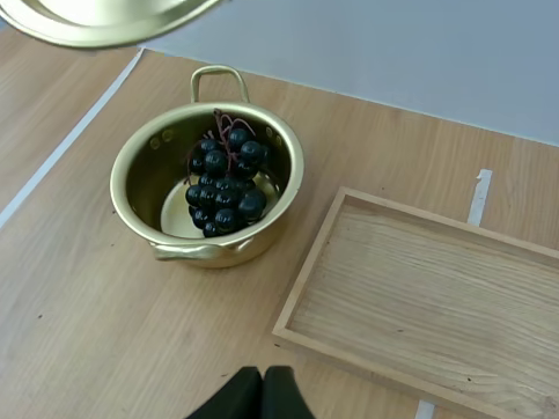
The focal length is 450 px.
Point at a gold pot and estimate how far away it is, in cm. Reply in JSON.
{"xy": [148, 173], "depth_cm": 42.2}
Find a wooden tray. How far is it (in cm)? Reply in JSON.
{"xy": [501, 329], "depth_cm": 37.2}
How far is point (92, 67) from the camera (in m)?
0.564
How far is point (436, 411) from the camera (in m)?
0.348
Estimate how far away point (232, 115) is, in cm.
42.3
